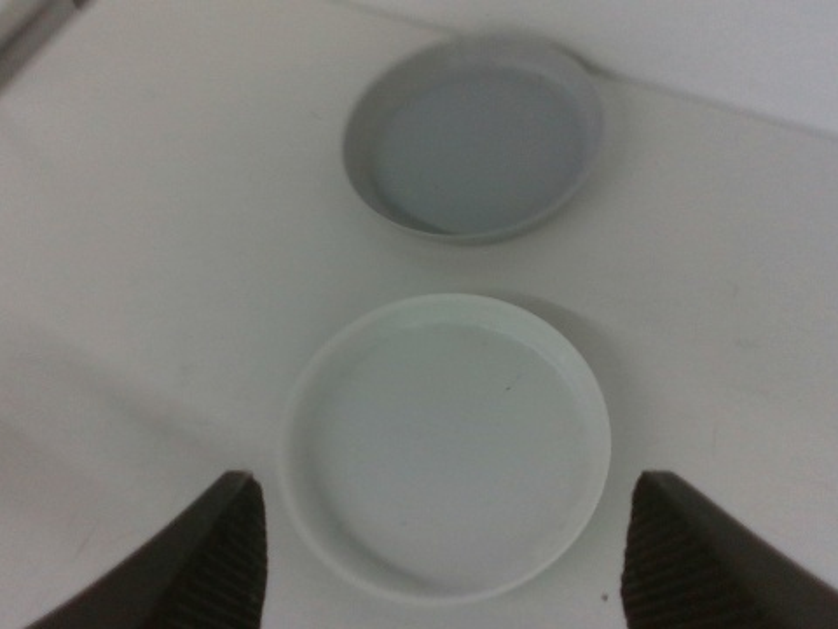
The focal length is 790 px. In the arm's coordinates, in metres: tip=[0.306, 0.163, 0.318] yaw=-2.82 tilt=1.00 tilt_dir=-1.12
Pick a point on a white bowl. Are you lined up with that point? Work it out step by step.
White bowl: at (456, 563)
Going straight down, the gripper lands: below the picture
Gap right in the picture ≈ -0.040 m
Gap up in the picture ≈ 0.100 m
Picture right, in the arm's axes = (cos(yaw), sin(yaw)) = (cos(-2.82), sin(-2.82)) = (-0.949, -0.316)
Picture up, in the arm's axes = (-sin(yaw), cos(yaw)) = (0.316, -0.949)
Move = gap right × picture right + gap up × picture up = -0.040 × (-0.949, -0.316) + 0.100 × (0.316, -0.949) = (0.070, -0.082) m
New position = tip + move = (0.306, 0.163) + (0.070, -0.082) = (0.376, 0.081) m
Distance to move = √(0.070² + (-0.082)²) = 0.108 m
Lined up (within 0.02 m)? 0.108 ≥ 0.02, so no
